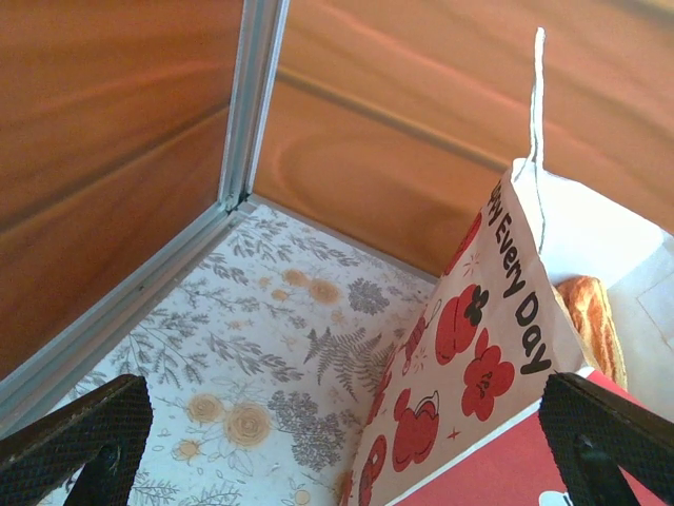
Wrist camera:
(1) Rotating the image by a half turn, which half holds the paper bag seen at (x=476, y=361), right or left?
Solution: left
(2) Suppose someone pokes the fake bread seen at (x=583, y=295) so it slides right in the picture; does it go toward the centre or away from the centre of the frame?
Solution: away from the centre
